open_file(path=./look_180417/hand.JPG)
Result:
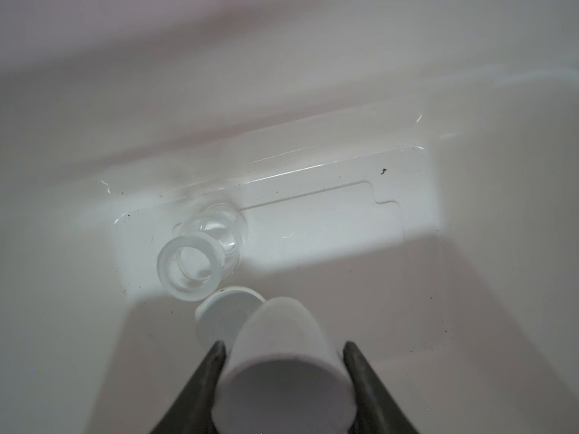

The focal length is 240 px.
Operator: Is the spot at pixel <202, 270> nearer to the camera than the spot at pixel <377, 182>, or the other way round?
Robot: spot at pixel <202, 270>
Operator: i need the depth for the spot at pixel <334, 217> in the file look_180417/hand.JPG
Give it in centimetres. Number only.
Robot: 20.7
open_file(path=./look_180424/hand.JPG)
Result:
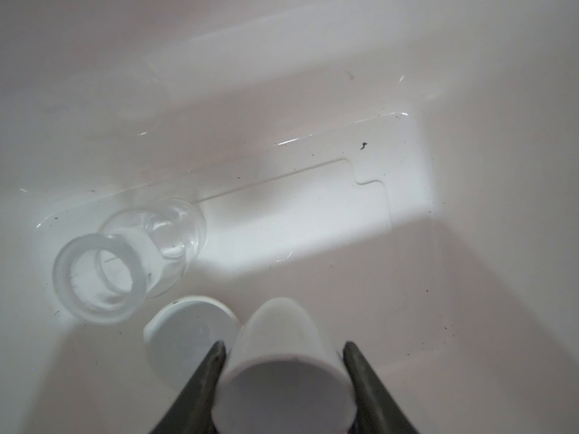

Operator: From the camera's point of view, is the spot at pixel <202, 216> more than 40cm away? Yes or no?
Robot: No.
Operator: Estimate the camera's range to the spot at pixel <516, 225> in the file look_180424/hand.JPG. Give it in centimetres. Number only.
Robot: 13.0
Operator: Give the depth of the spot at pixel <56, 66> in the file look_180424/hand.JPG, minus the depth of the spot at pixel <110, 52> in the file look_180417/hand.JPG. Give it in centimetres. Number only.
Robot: -3.5
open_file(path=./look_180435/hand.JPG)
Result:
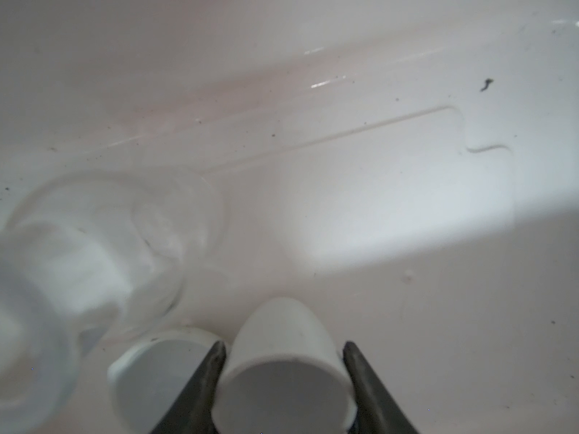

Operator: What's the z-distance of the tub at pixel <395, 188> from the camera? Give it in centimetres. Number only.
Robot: 10.9
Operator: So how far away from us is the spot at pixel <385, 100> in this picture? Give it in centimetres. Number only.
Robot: 10.1
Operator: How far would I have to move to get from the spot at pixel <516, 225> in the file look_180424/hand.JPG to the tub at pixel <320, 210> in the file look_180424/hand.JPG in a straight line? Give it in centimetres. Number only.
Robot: 10.6
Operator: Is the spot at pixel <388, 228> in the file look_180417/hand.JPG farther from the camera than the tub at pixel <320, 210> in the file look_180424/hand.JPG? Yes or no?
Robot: Yes.
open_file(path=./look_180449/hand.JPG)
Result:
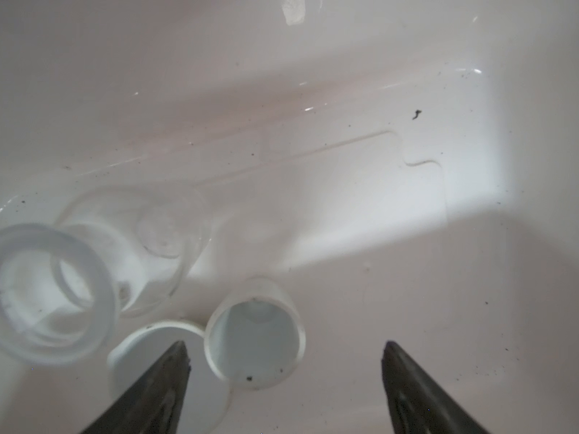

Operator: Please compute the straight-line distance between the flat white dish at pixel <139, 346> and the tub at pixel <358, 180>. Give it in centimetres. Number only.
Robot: 14.2
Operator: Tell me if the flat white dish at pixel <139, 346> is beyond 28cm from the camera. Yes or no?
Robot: No.
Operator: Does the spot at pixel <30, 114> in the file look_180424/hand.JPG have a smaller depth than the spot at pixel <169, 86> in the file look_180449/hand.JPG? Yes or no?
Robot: No.
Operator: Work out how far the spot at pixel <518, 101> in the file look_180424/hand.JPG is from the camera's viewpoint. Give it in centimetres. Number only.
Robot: 11.1
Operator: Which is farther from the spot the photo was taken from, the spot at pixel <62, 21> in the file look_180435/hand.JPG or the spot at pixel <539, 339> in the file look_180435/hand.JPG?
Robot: spot at pixel <539, 339> in the file look_180435/hand.JPG
